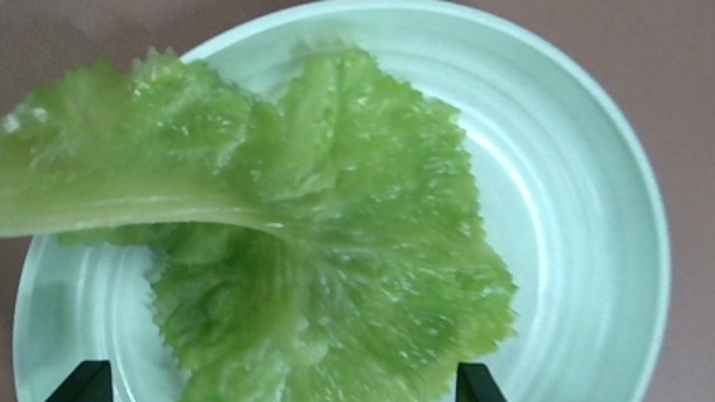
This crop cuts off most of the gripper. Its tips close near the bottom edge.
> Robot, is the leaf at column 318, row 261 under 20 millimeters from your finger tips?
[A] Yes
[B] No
B
